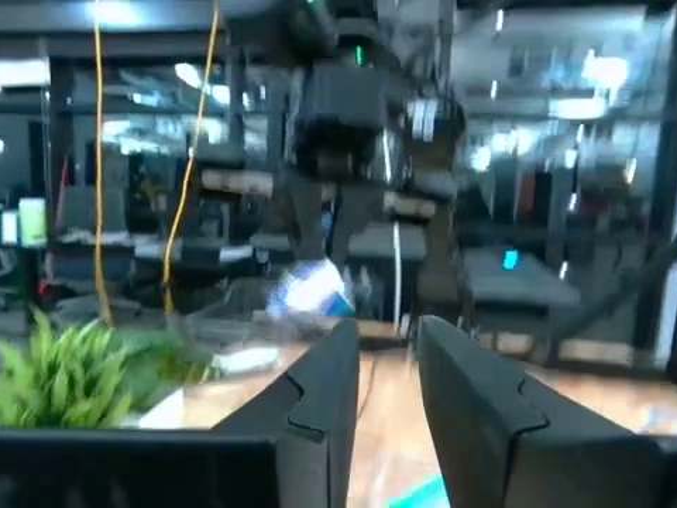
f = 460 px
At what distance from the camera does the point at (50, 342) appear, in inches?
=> 13.8 inches
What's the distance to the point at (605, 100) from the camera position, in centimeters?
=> 309.9 centimeters
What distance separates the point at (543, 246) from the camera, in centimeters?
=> 336.3 centimeters
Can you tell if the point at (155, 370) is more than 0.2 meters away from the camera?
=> yep
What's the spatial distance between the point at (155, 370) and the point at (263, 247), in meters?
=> 0.776 meters
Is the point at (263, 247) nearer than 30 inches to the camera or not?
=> nope
